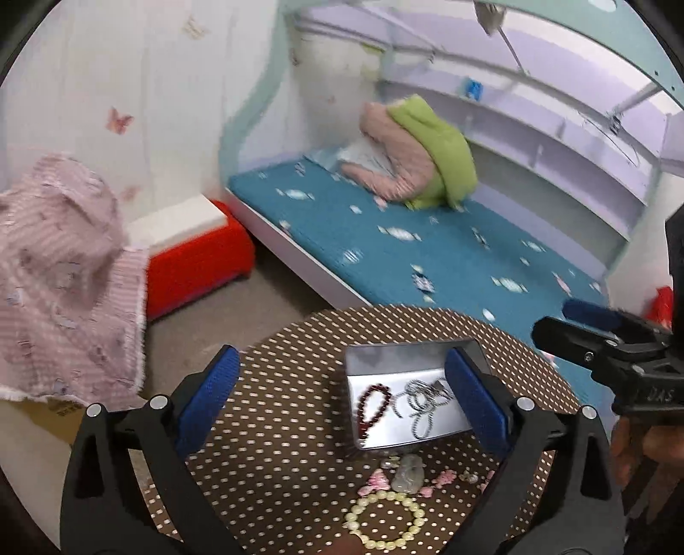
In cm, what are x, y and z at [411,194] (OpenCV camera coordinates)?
(33.1, -38.6, 119.4)

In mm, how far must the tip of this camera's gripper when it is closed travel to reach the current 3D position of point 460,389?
63

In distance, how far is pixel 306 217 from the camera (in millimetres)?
1033

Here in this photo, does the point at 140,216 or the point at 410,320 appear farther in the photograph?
the point at 140,216

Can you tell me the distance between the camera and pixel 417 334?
326 mm

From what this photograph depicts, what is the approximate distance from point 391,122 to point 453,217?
57.7 cm

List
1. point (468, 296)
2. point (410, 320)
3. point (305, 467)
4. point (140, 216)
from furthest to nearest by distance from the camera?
point (140, 216)
point (468, 296)
point (410, 320)
point (305, 467)

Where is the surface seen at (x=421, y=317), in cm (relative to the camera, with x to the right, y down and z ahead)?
(11.0, 5.9, 34.8)

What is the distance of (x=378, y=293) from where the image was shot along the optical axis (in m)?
0.777

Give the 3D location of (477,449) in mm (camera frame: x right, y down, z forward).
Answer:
(148, 191, 212)

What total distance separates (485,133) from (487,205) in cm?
46.2

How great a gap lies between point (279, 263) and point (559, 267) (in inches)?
62.35

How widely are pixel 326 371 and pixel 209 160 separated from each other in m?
1.247

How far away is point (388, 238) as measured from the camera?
1.000 metres

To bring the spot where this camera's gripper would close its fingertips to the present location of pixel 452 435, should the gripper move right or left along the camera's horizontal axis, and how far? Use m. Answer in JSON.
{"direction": "right", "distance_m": 0.091}

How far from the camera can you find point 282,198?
1123mm

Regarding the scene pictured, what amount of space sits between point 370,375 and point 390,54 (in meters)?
2.013

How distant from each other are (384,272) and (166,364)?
958mm

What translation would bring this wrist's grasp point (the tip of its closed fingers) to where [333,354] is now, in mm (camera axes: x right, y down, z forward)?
(-10, 56, 159)

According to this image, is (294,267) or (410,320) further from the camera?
(294,267)

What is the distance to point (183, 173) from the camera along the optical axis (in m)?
1.034

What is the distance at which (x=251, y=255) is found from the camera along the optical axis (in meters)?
1.221

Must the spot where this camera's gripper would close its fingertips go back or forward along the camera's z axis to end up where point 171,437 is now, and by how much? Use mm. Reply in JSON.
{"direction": "back", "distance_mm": 77}

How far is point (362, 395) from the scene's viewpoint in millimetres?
248

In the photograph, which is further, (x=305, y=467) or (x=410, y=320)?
(x=410, y=320)

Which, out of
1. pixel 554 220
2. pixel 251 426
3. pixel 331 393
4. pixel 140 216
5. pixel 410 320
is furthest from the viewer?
pixel 554 220

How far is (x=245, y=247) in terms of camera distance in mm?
1169
